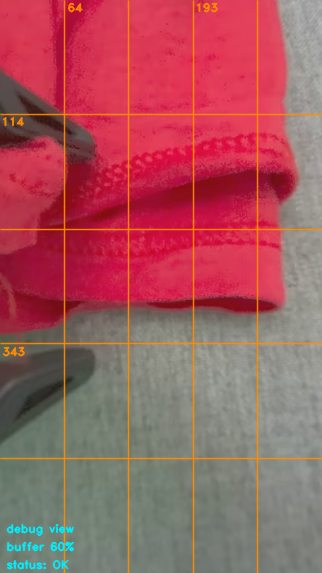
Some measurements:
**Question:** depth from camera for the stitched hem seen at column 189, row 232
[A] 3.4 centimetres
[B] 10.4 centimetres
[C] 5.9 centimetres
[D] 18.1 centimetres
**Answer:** [B]

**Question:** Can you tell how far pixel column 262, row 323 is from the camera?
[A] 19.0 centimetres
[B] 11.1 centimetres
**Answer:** [B]

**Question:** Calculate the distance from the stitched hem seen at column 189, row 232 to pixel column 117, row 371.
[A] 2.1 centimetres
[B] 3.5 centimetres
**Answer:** [B]

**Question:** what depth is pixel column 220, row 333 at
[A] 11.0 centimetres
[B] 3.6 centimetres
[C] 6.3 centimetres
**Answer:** [A]

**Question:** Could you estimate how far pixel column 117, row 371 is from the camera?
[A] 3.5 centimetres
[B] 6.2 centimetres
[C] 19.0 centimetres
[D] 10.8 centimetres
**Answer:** [D]

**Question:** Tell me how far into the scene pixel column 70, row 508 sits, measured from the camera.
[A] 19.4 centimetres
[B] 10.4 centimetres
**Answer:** [B]

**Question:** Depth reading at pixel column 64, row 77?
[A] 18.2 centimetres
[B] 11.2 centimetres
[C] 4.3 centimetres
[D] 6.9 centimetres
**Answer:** [B]

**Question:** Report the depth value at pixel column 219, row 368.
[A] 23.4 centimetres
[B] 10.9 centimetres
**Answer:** [B]

